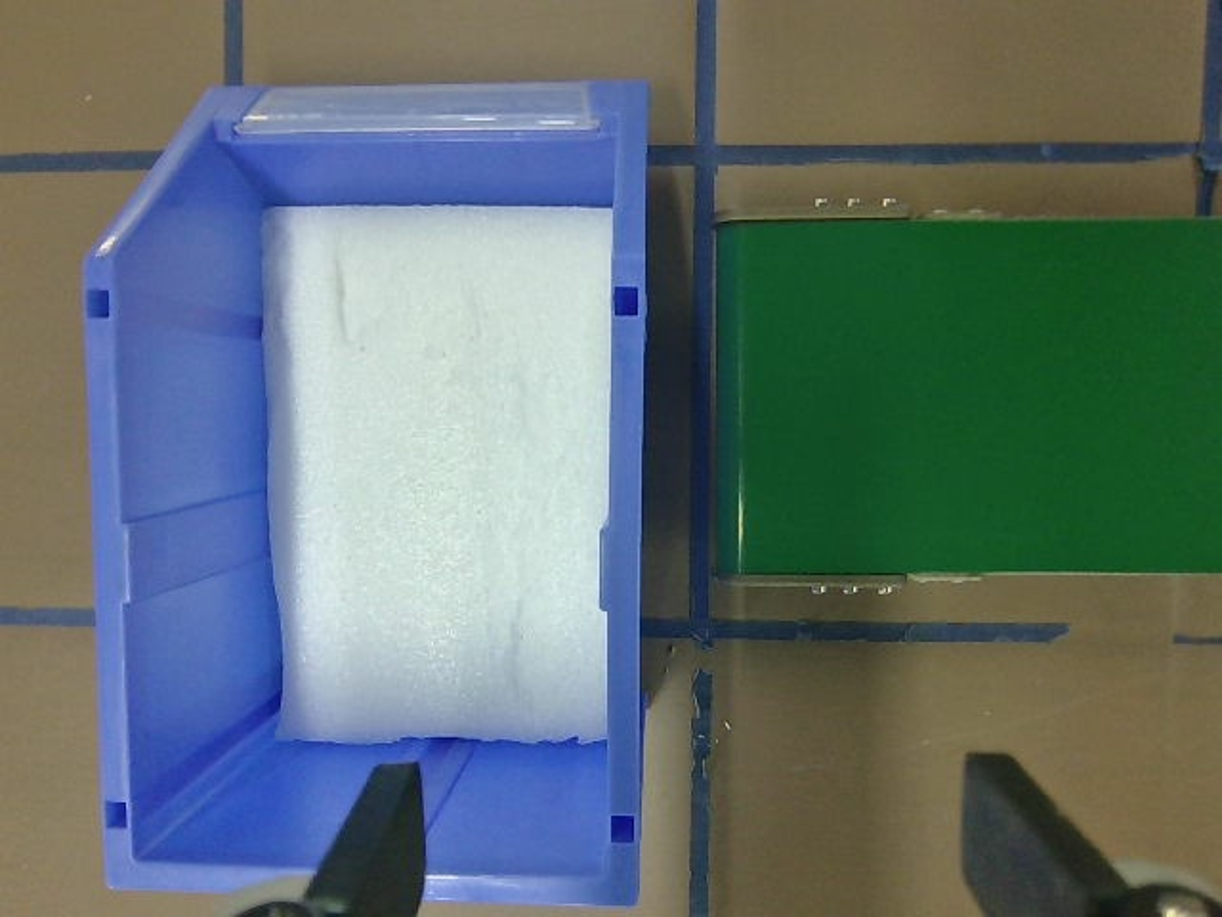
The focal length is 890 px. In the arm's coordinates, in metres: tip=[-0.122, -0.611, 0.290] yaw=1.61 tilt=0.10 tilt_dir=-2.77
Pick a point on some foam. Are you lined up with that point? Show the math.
Foam: pixel (440, 335)
Spot straight below the gripper: (665, 565)
Offset right in the picture ≈ -0.105 m
Offset up in the picture ≈ 0.116 m
Picture right, in the arm's axes = (cos(yaw), sin(yaw)) = (cos(1.61), sin(1.61)) = (-0.039, 0.999)
Picture up, in the arm's axes = (-sin(yaw), cos(yaw)) = (-0.999, -0.039)
Move = offset right × picture right + offset up × picture up = -0.105 × (-0.039, 0.999) + 0.116 × (-0.999, -0.039) = (-0.112, -0.109) m
New position = tip + move = (-0.122, -0.611) + (-0.112, -0.109) = (-0.234, -0.720) m
Length of the move = √((-0.112)² + (-0.109)²) = 0.156 m
Lined up (within 0.02 m)? 0.156 ≥ 0.02, so no
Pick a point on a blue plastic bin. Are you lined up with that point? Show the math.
Blue plastic bin: pixel (214, 807)
Spot straight below the gripper: (665, 565)
Offset right in the picture ≈ -0.193 m
Offset up in the picture ≈ -0.088 m
Picture right, in the arm's axes = (cos(yaw), sin(yaw)) = (cos(1.61), sin(1.61)) = (-0.039, 0.999)
Picture up, in the arm's axes = (-sin(yaw), cos(yaw)) = (-0.999, -0.039)
Move = offset right × picture right + offset up × picture up = -0.193 × (-0.039, 0.999) + (-0.088) × (-0.999, -0.039) = (0.095, -0.189) m
New position = tip + move = (-0.122, -0.611) + (0.095, -0.189) = (-0.027, -0.800) m
Length of the move = √(0.095² + (-0.189)²) = 0.212 m
Lined up (within 0.02 m)? 0.212 ≥ 0.02, so no
